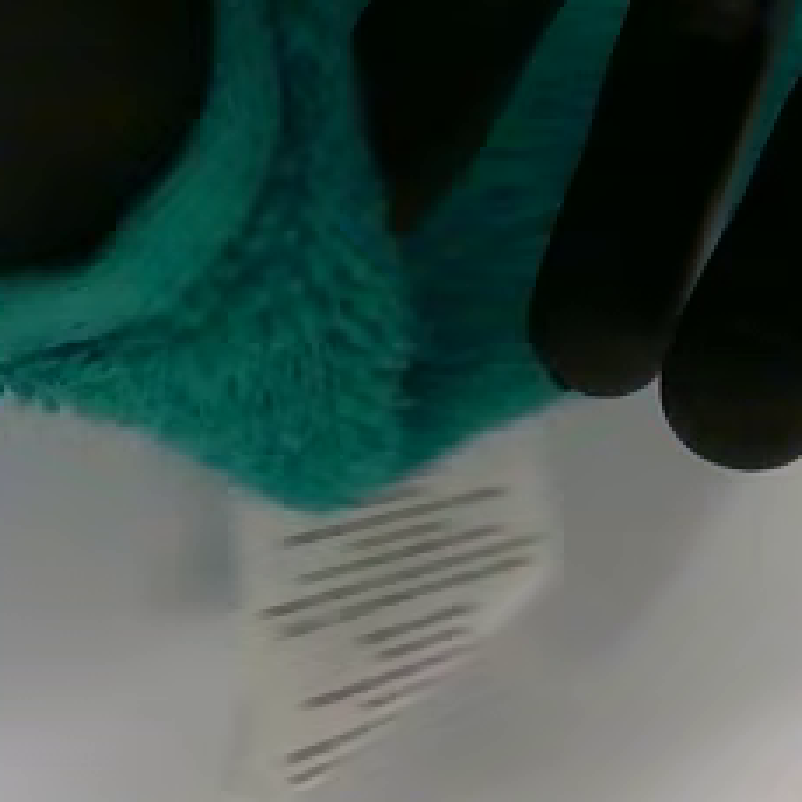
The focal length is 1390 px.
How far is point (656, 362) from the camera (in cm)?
14.0
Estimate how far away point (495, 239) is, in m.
0.181
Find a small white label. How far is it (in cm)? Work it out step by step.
Position in the image: (383, 597)
Endpoints: (239, 654), (554, 571)
Size in pixels = √((554 - 239)² + (654 - 571)²) = 326 px
Physical size ≈ 4.2 cm
Depth = focal length × physical size / size in pixels = 1390 × 4.2 / 326 = 17.9 cm
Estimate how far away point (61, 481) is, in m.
0.168
